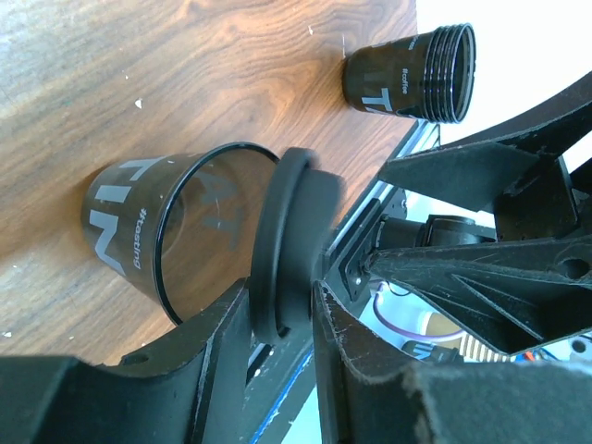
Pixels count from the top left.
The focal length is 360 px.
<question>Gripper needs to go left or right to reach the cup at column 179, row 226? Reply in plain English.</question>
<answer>I'd say left.</answer>
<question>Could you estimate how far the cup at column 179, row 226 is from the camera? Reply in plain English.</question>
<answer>Its depth is about 226 mm.</answer>
